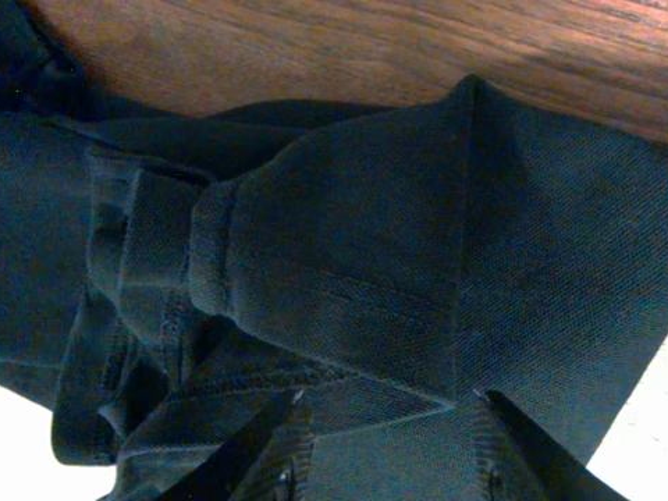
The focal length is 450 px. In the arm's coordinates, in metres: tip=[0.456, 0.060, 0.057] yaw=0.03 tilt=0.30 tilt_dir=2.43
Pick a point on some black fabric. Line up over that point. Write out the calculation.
Black fabric: pixel (494, 231)
Spot straight below the gripper: (431, 307)
Offset right in the image ≈ 0.019 m
Offset up in the image ≈ 0.033 m
Image right, in the arm's axes = (cos(yaw), sin(yaw)) = (cos(0.03), sin(0.03)) = (1.000, 0.030)
Image up, in the arm's axes = (-sin(yaw), cos(yaw)) = (-0.030, 1.000)
Move = offset right · image right + offset up · image up = 0.019 · (1.000, 0.030) + 0.033 · (-0.030, 1.000) = (0.018, 0.034) m
Target = tip + move = (0.456, 0.060) + (0.018, 0.034) = (0.474, 0.094) m
Distance to move = √(0.018² + 0.034²) = 0.038 m
Lined up already (within 0.02 m)? 0.038 ≥ 0.02, so no
